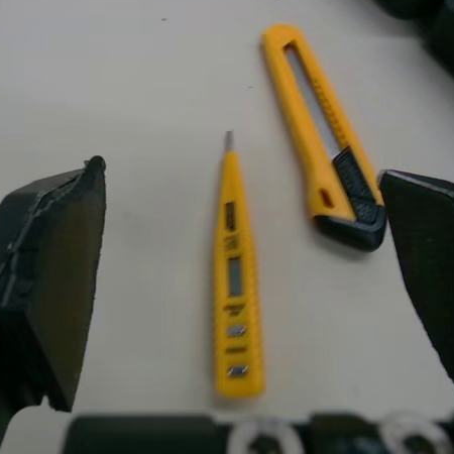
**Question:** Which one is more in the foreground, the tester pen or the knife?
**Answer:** tester pen

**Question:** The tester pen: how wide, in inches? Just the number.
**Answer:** 0.7

